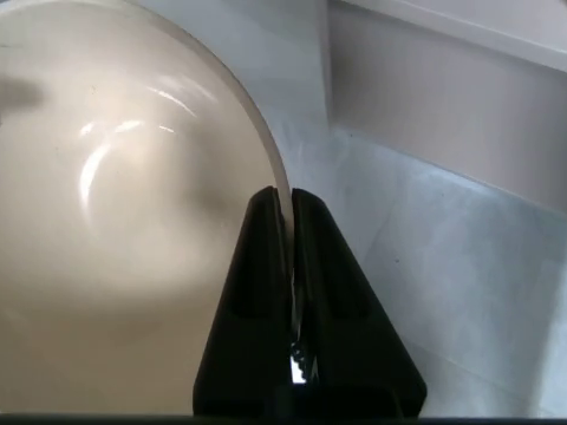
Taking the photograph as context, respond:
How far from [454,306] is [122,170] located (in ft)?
1.87

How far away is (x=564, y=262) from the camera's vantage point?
1.928 ft

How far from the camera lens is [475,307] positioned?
60.4 cm

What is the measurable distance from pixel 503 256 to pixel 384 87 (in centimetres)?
31.4

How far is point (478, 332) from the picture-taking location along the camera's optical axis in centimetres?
60.1

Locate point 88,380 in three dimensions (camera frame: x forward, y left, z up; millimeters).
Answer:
(152, 80, -69)

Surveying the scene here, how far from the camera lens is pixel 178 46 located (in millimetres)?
134

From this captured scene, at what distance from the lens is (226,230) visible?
0.17 metres

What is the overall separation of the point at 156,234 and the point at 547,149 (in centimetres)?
49.2

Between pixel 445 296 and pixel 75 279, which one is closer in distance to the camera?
pixel 75 279

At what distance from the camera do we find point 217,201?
0.17 m

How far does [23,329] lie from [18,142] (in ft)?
0.28

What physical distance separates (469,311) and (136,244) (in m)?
0.57

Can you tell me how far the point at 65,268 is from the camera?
0.585 ft

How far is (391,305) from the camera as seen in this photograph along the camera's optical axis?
2.063 ft

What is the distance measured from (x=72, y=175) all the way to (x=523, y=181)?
502 mm

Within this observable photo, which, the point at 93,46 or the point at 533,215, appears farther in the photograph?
the point at 533,215

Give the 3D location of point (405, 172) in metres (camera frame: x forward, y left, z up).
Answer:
(0.629, -0.192, 0.063)

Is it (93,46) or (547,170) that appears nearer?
(93,46)

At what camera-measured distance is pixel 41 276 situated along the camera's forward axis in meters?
0.17

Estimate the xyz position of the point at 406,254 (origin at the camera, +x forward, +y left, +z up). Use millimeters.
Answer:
(624, -192, -66)
